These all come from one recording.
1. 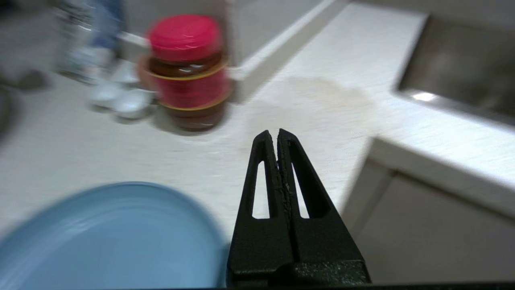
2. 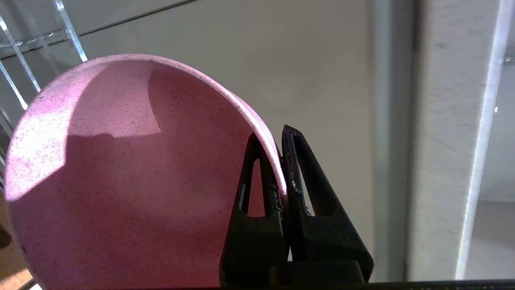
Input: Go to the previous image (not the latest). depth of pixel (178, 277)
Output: 22.0 cm
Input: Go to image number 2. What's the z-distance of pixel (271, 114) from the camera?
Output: 24.5 cm
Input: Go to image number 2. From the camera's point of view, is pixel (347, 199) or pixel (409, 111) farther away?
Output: pixel (347, 199)
